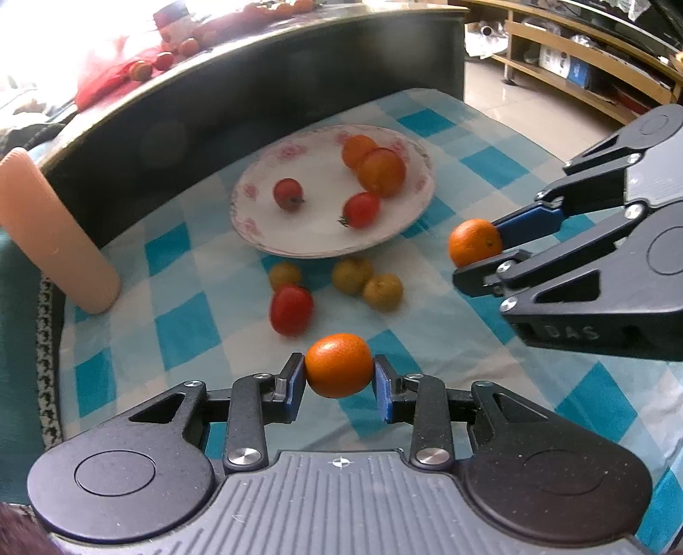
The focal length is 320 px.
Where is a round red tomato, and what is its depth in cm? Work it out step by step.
Location: (293, 303)
Edge pixels: (284, 335), (297, 285)
Span in pixels = sqrt((297 - 284)^2 + (335 - 285)^2) = 52 px
Physical span ≈ 3.4 cm
Depth = focal length * physical span / span in pixels = 320 * 3.4 / 52 = 20.9 cm
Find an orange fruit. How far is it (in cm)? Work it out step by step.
Location: (340, 365)
Edge pixels: (331, 335), (346, 396)
Span in pixels = sqrt((346 - 331)^2 + (396 - 335)^2) = 63 px
Physical span ≈ 2.9 cm
Depth = focal length * physical span / span in pixels = 320 * 2.9 / 63 = 14.7 cm
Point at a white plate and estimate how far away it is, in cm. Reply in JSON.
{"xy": [309, 156], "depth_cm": 31.6}
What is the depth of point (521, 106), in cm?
92.0
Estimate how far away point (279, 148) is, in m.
0.310
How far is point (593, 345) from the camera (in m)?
0.072
